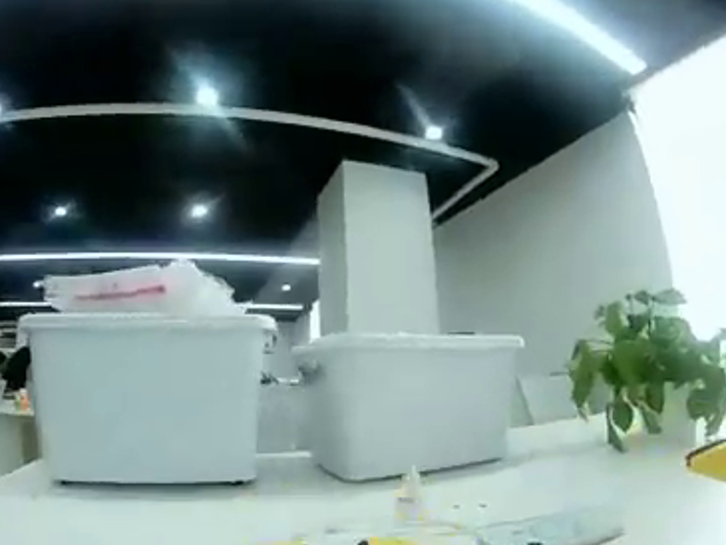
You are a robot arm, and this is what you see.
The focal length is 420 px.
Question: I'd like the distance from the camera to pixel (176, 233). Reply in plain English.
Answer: Looking through the camera, pixel (176, 233) is about 4.55 m away.

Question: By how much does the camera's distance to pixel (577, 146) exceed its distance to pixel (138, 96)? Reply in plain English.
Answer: Taking pixel (138, 96) as the reference, pixel (577, 146) is farther away by 0.41 m.

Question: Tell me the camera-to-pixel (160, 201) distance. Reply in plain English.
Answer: In camera coordinates, pixel (160, 201) has a depth of 3.93 m.

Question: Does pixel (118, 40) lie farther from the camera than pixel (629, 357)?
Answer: yes

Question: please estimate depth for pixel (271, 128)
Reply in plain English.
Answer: The estimated depth of pixel (271, 128) from the camera is 3.17 m.

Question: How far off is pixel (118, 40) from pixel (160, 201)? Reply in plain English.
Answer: The Euclidean distance from pixel (160, 201) to pixel (118, 40) measures 2.13 m.

